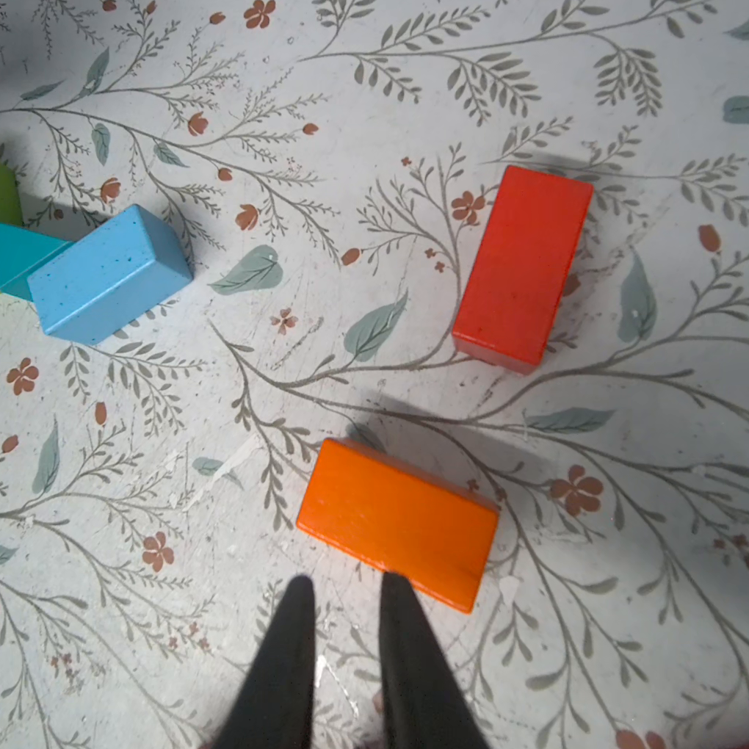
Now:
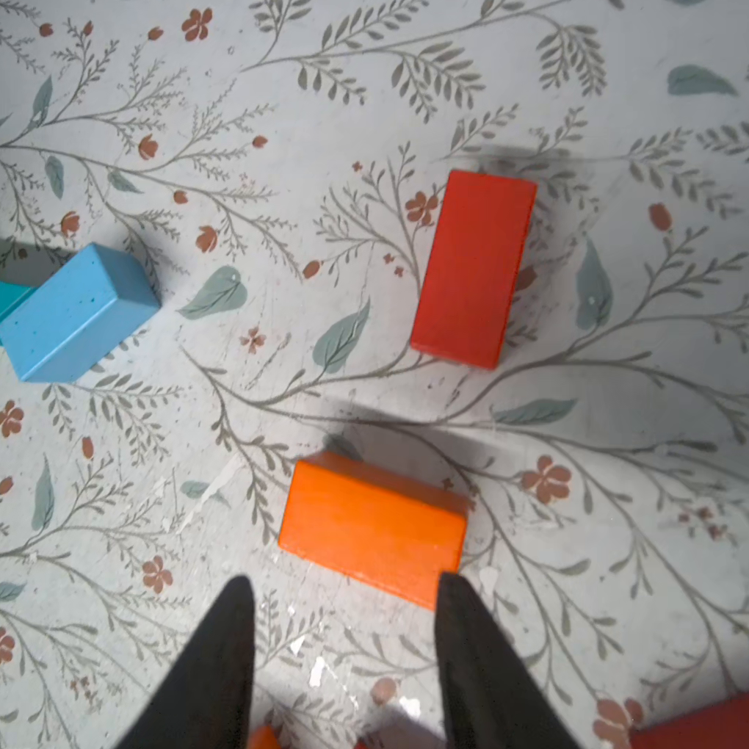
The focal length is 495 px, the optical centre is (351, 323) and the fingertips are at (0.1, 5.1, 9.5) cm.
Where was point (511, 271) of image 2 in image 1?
[560, 272]
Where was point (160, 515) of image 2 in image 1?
[168, 490]
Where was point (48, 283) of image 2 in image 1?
[87, 238]
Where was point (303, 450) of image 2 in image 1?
[325, 436]
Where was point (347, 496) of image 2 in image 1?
[374, 484]
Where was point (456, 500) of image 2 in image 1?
[483, 502]
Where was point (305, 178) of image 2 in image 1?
[353, 168]
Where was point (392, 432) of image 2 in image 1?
[419, 426]
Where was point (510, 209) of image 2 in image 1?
[565, 211]
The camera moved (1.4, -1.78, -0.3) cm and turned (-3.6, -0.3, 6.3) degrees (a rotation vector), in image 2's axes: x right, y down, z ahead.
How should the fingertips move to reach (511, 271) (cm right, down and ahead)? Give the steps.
In image 1: (560, 272)
Lens distortion: small
Corrected for the turn = (560, 272) rotated by (3.6, 0.3, -6.3) degrees = (556, 217)
Disparity in y = 217 − 271 = -54 px
Pixels from centre = 217 − 323 = -106 px
Depth = (focal length × move down − pixels from centre × move ahead) / disparity = (495 × (-1.78) − (-106) × (-0.3)) / (-54) = (-881.1 − 31.8) / (-54) = -912.9 / (-54) = 16.9 cm
Right of the camera = (x − centre x) × depth / focal length = (511 − 351) × 16.9 / 495 = 5.5 cm
Down from the camera = (y − centre y) × depth / focal length = (271 − 323) × 16.9 / 495 = -1.8 cm
Offset = (right, down, depth) − fingertips = (5.5, -1.8, 16.9) − (0.1, 5.1, 9.5) = (5.4, -6.9, 7.4) cm
If I closed now, would that point be between the fingertips? no
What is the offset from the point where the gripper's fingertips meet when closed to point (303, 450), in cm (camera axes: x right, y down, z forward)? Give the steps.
In image 1: (325, 436)
Lens distortion: small
Corrected for the turn = (325, 436) rotated by (3.6, 0.3, -6.3) degrees = (339, 406)
Disparity in y = 406 − 450 = -44 px
Pixels from centre = 406 − 323 = 83 px
Depth = (focal length × move down − pixels from centre × move ahead) / disparity = (495 × (-1.78) − 83 × (-0.3)) / (-44) = (-881.1 − (-24.9)) / (-44) = -856.2 / (-44) = 19.5 cm
Right of the camera ≈ -1.9 cm
Down from the camera ≈ 4.7 cm
Offset = (right, down, depth) − fingertips = (-1.9, 4.7, 19.5) − (0.1, 5.1, 9.5) = (-2.0, -0.4, 10.0) cm
If I closed now, would that point be between the fingertips? no
